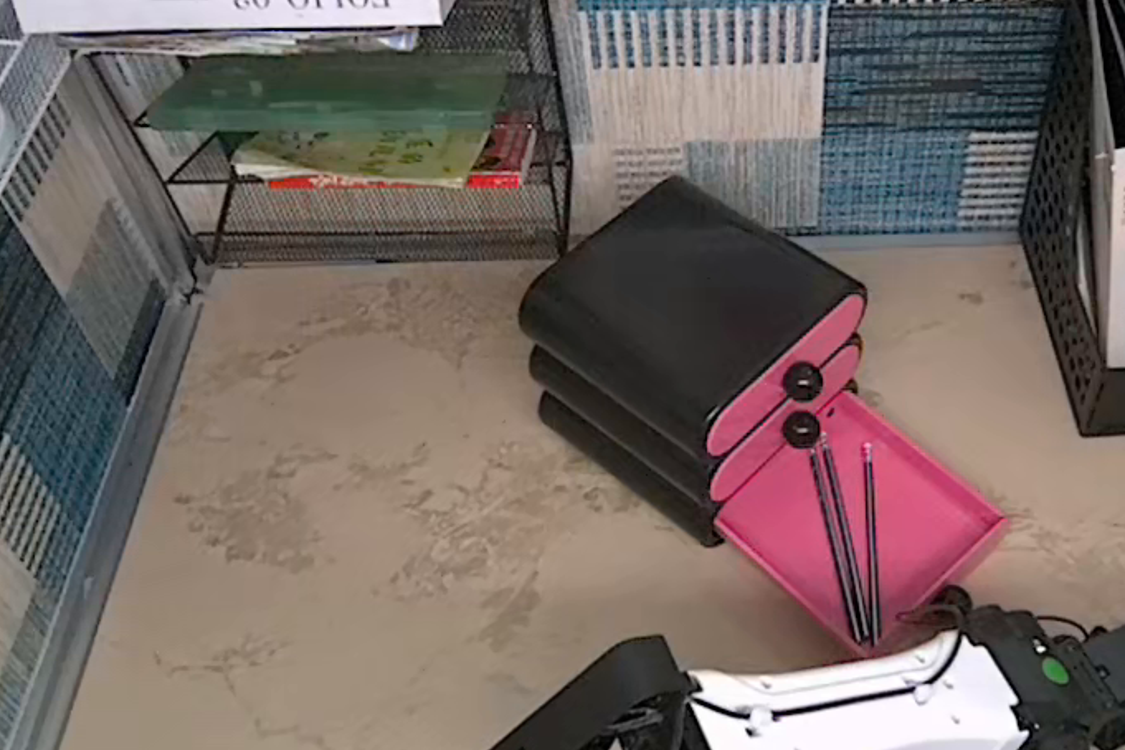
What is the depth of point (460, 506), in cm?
104.6
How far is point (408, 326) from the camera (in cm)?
117.5
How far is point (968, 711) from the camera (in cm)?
60.0
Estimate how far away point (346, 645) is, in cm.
97.2
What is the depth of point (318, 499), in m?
1.058
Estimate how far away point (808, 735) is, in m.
0.548
